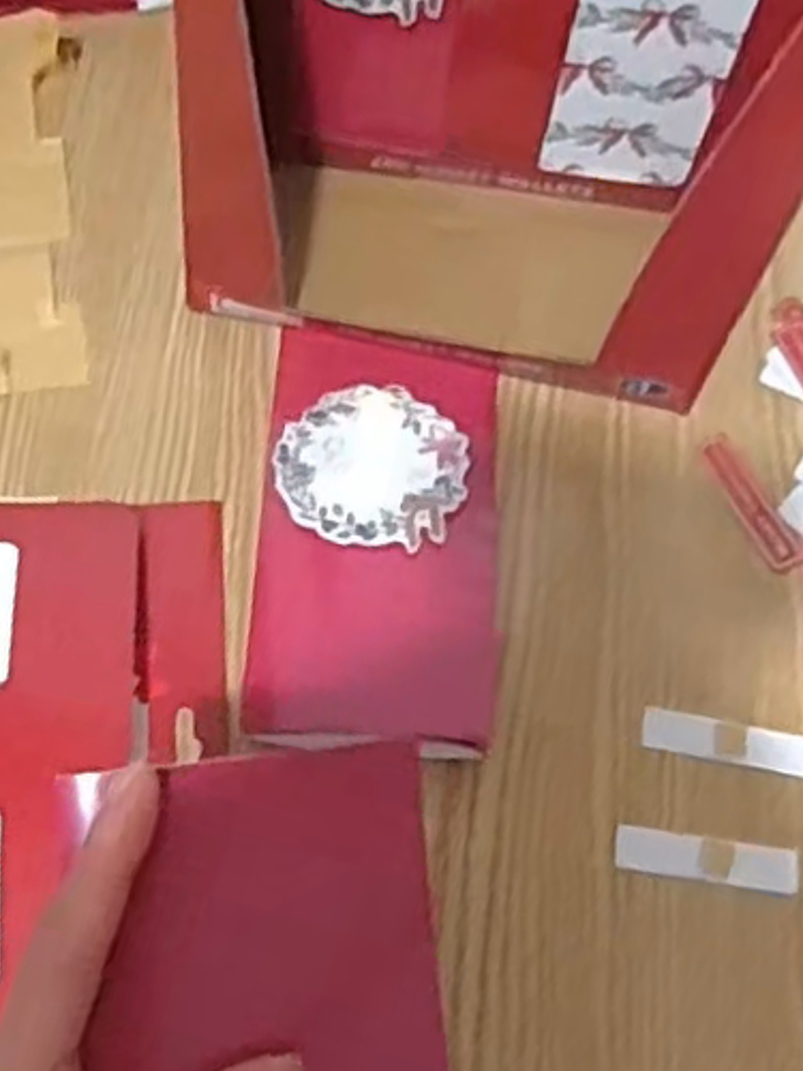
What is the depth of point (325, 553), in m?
0.445
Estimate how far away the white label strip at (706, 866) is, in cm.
41.7
